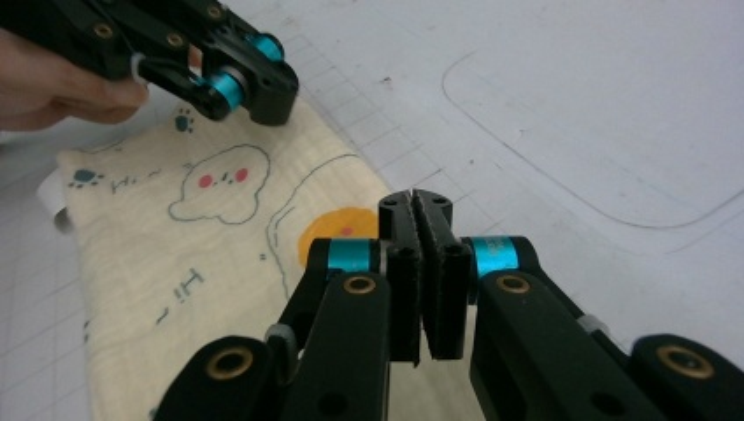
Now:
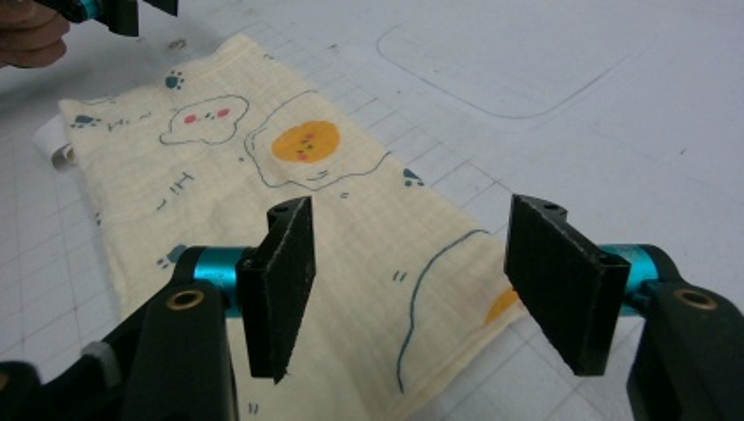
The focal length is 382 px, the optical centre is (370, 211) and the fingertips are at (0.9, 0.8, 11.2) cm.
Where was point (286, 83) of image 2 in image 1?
[315, 136]
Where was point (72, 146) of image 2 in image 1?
[71, 212]
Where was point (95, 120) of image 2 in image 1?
[97, 176]
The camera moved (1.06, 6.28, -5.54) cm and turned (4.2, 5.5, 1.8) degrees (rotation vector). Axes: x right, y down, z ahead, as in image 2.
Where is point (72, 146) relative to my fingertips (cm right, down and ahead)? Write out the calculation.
Match in image 1: (71, 212)
Lens distortion: small
Without the rotation = (71, 212) rotated by (-4.2, -5.5, -1.8) degrees = (6, 252)
Parallax in y = 252 − 146 = 106 px
Pixels from centre = 252 − 211 = 41 px
Depth = (focal length × move down − pixels from centre × move ahead) / parallax = (382 × 6.28 − 41 × (-5.54)) / 106 = (2398.96 − (-227.14)) / 106 = 2626.1 / 106 = 24.8 cm
Right of the camera ≈ -19.6 cm
Down from the camera ≈ -4.3 cm
Offset = (right, down, depth) − fingertips = (-19.6, -4.3, 24.8) − (0.9, 0.8, 11.2) = (-20.5, -5.1, 13.6) cm
Between the fingers? no
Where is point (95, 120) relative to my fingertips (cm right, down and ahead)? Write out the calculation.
Match in image 1: (97, 176)
Lens distortion: small
Without the rotation = (97, 176) rotated by (-4.2, -5.5, -1.8) degrees = (38, 212)
Parallax in y = 212 − 120 = 92 px
Pixels from centre = 212 − 211 = 1 px
Depth = (focal length × move down − pixels from centre × move ahead) / parallax = (382 × 6.28 − 1 × (-5.54)) / 92 = (2398.96 − (-5.54)) / 92 = 2404.5 / 92 = 26.1 cm
Right of the camera ≈ -19.0 cm
Down from the camera ≈ -6.3 cm
Offset = (right, down, depth) − fingertips = (-19.0, -6.3, 26.1) − (0.9, 0.8, 11.2) = (-19.9, -7.1, 14.9) cm
Between the fingers? no
